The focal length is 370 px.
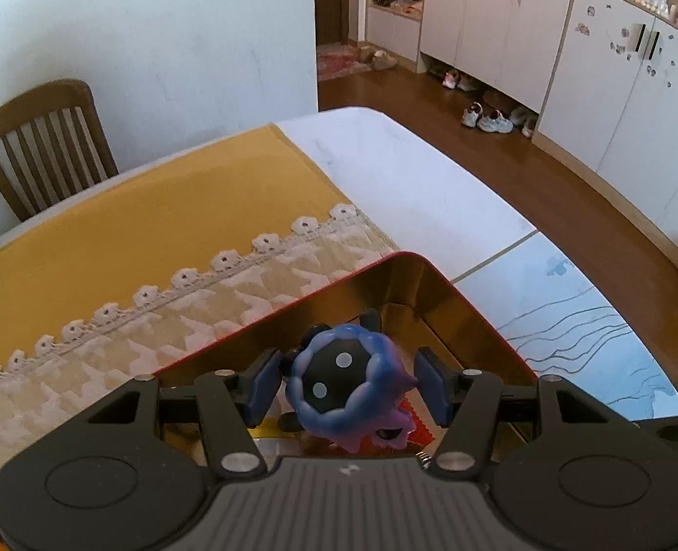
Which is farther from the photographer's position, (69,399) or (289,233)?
(289,233)

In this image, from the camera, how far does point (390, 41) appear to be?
225.9cm

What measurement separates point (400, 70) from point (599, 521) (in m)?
2.714

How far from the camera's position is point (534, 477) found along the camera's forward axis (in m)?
0.049

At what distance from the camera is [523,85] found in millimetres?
1567

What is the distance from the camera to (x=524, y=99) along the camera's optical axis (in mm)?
1607

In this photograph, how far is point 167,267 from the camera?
270 mm

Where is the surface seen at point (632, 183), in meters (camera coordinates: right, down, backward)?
(1.369, -0.420, -1.266)

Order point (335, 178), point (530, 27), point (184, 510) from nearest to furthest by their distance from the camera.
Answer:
1. point (184, 510)
2. point (335, 178)
3. point (530, 27)

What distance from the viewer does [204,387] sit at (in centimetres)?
9.5

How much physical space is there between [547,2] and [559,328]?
71.34 inches

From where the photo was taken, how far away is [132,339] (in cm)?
23.2

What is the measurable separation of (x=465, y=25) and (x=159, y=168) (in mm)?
2064

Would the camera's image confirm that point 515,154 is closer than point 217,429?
No

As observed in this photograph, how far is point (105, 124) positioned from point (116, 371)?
92.0cm

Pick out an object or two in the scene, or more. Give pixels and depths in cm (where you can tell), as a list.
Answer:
- yellow cloth (132, 244): 28.5 cm
- cream lace mat (107, 347)
- tin box (442, 304): 19.9 cm
- wooden chair (44, 146): 69.5 cm

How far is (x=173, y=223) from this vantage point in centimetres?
29.9

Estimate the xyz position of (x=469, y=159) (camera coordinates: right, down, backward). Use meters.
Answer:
(0.617, -0.545, -1.599)
